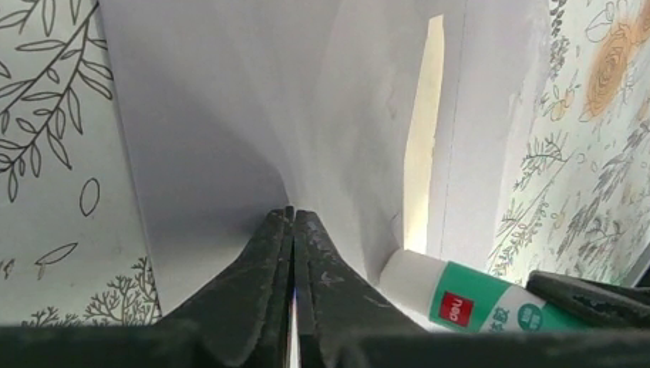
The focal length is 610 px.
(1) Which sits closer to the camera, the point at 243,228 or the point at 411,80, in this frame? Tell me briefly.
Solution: The point at 243,228.
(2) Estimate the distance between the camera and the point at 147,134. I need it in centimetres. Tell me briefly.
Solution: About 11.6 cm.
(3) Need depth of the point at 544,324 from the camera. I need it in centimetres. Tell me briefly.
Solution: Estimated at 17.2 cm.
